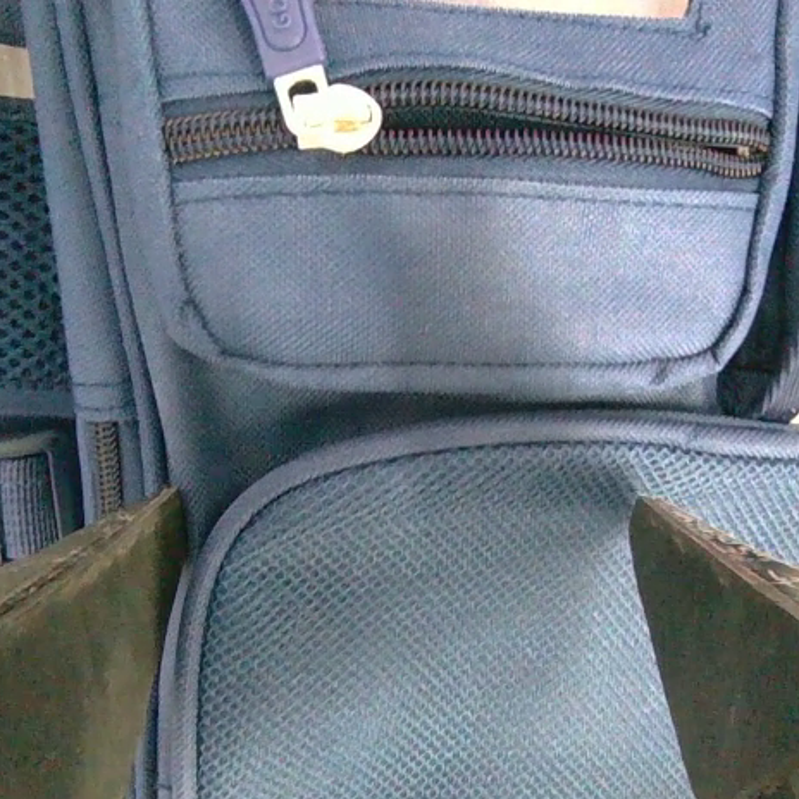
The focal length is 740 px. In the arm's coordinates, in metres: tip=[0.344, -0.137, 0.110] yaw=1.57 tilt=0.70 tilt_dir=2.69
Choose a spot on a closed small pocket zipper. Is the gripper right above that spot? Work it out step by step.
Closed small pocket zipper: at (329, 117)
Spot straight below the gripper: (409, 514)
Gap right in the picture ≈ -0.016 m
Gap up in the picture ≈ 0.073 m
Picture right, in the arm's axes = (cos(yaw), sin(yaw)) = (cos(1.57), sin(1.57)) = (0.001, 1.000)
Picture up, in the arm's axes = (-sin(yaw), cos(yaw)) = (-1.000, 0.001)
Move = gap right × picture right + gap up × picture up = -0.016 × (0.001, 1.000) + 0.073 × (-1.000, 0.001) = (-0.073, -0.016) m
Target = tip + move = (0.344, -0.137) + (-0.073, -0.016) = (0.271, -0.153) m
Distance to move = √((-0.073)² + (-0.016)²) = 0.075 m
Lined up (within 0.02 m)? 0.075 ≥ 0.02, so no
